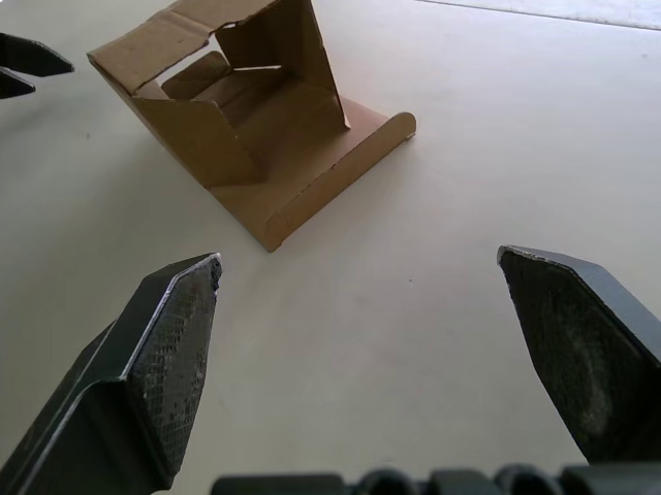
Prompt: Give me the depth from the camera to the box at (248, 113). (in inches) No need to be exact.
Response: 10 inches

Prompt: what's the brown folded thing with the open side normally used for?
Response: packing or shipping stuff

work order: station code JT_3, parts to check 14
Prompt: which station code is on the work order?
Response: the station code is JT_3.

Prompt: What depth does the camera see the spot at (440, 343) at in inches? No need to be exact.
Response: 6 inches

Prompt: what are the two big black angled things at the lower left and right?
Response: gripper fingers

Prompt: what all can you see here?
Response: there's an open cardboard box on a pale surface, plus some black gripper fingers.

